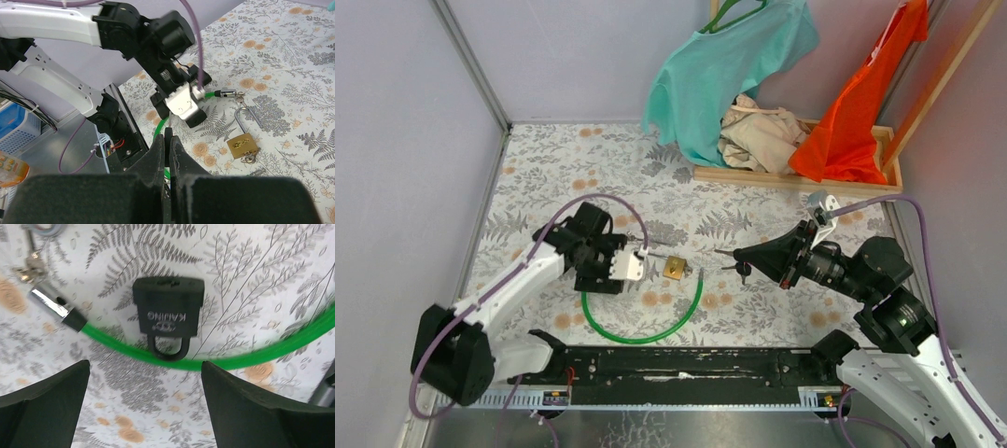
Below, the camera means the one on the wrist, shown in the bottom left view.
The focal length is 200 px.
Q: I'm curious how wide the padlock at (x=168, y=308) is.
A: About 50mm.
